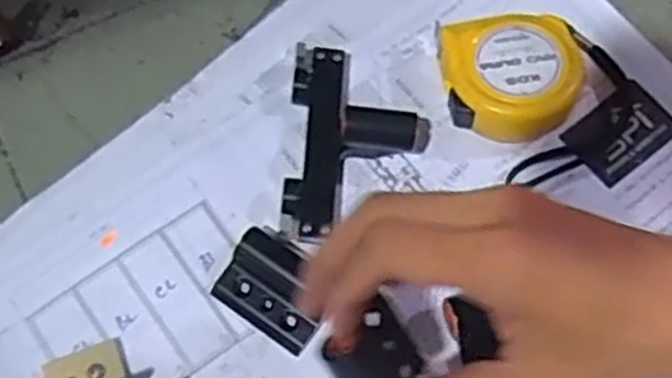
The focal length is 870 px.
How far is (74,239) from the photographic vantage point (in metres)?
0.427

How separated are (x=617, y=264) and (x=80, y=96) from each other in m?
0.295

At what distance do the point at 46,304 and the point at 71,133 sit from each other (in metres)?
0.094

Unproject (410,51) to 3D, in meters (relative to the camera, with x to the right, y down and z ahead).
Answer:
(0.041, -0.075, 0.475)

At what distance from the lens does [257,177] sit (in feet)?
1.447

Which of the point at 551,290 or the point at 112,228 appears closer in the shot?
the point at 551,290

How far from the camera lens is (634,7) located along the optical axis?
0.500 meters

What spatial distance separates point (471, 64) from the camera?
17.31 inches

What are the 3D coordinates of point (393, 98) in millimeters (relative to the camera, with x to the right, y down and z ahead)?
(31, -48, 464)

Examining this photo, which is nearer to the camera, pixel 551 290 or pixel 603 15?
pixel 551 290

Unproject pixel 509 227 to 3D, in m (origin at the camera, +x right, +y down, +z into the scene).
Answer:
(0.057, 0.013, 0.287)

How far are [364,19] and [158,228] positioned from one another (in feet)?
0.537

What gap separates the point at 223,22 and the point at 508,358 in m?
0.263

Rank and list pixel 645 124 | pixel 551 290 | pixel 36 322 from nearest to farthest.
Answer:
pixel 551 290
pixel 36 322
pixel 645 124

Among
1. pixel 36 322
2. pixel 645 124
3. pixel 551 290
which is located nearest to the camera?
pixel 551 290

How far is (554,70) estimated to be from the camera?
43.5 cm

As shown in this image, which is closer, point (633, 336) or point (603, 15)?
point (633, 336)

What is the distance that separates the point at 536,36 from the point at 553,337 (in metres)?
0.201

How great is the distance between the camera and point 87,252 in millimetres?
423

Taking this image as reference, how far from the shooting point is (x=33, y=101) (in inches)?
18.06

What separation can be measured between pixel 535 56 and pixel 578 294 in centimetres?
18.4

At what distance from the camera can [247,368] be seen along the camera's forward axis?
40.3 centimetres

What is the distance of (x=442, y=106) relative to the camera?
0.458m
